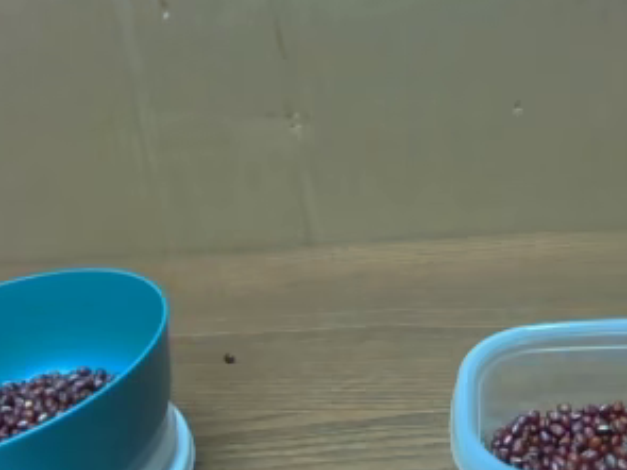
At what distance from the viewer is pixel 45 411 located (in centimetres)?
35.8

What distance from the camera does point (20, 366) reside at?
410 millimetres

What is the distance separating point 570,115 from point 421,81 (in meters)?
0.13

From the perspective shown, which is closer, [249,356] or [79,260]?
[249,356]

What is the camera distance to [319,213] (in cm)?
64.6

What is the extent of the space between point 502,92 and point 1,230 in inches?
20.34

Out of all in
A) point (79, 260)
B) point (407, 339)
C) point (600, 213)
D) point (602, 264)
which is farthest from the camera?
point (79, 260)

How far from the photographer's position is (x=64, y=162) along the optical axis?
684 mm

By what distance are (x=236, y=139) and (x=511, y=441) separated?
401 mm

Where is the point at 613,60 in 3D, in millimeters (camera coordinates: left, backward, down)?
(-239, -540, -139)

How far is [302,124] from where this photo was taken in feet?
2.03

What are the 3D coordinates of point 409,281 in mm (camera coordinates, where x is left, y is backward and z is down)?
(-79, -556, 38)

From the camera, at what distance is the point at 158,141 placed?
655 millimetres

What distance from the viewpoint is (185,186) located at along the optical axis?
666 millimetres

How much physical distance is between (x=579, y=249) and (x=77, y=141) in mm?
469

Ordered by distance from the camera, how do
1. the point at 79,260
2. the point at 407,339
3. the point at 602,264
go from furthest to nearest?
the point at 79,260, the point at 602,264, the point at 407,339

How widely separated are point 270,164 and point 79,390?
0.31 m

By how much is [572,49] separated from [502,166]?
109 mm

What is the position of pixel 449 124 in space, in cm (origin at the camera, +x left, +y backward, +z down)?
(-11.7, -58.8, -9.4)

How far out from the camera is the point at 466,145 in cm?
59.2

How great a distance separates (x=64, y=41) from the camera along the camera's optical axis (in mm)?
639

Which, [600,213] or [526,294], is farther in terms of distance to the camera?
[600,213]

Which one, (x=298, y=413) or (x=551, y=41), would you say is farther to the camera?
(x=551, y=41)
